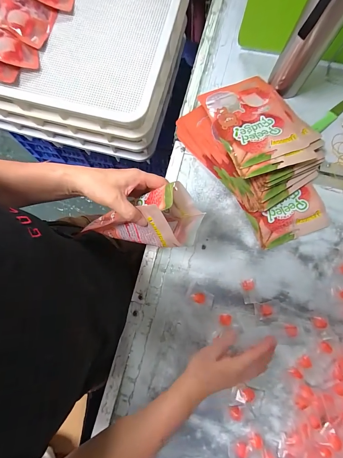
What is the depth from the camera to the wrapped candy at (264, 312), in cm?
45.5
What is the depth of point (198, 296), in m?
0.457
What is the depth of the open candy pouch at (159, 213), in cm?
36.0
